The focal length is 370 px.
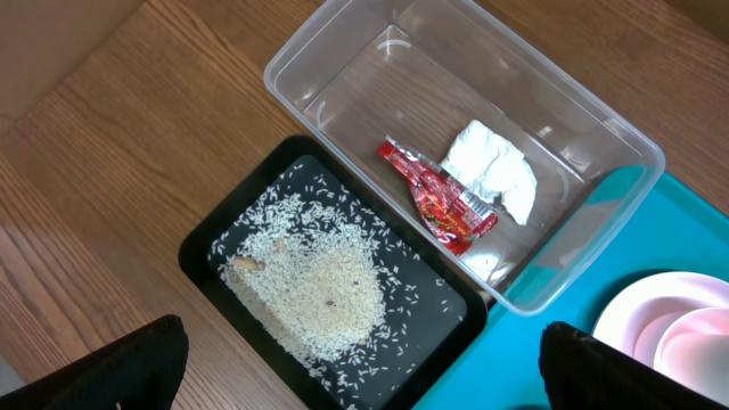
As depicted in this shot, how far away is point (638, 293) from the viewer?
36.4cm

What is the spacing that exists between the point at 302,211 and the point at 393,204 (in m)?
0.132

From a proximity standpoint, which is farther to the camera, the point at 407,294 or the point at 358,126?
the point at 358,126

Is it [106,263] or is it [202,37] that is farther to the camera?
[202,37]

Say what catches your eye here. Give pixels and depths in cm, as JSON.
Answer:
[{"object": "red wrapper", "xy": [439, 196], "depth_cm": 36.5}, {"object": "napkin", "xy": [492, 171], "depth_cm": 37.0}]

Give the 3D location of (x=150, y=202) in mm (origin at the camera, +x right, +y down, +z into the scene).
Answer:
(-247, -5, 422)

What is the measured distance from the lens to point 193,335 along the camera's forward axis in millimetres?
396

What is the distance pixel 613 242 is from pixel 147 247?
0.508 m

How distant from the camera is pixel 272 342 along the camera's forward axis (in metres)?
0.389

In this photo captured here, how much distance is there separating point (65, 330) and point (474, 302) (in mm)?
448

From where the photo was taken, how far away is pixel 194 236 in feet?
1.278

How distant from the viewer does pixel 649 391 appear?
2.42 inches

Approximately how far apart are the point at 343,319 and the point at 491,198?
0.649 ft

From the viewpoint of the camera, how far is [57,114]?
447 millimetres

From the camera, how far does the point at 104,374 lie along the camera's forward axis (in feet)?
0.216

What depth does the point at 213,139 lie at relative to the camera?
16.91 inches

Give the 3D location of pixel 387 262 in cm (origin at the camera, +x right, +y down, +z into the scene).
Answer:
(2.3, 6.0, 39.6)

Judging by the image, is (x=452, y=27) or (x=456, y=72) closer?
(x=452, y=27)
